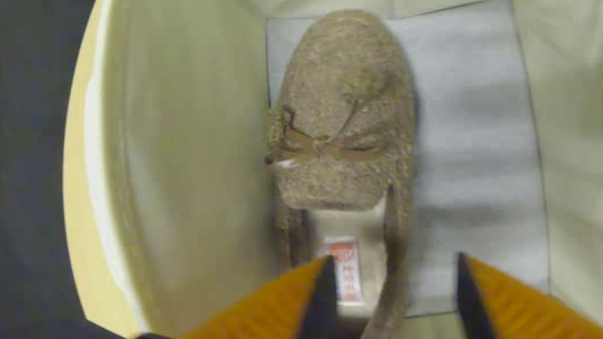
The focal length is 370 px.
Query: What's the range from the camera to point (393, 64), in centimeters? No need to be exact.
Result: Depth: 20 cm.
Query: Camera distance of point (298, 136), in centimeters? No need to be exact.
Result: Around 19 cm.
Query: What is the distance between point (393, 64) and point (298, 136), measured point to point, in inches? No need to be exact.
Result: My estimate is 3 in.
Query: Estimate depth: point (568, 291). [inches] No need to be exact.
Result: It's roughly 7 in from the lens.
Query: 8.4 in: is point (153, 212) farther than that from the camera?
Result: no
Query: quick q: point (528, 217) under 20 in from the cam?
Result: yes
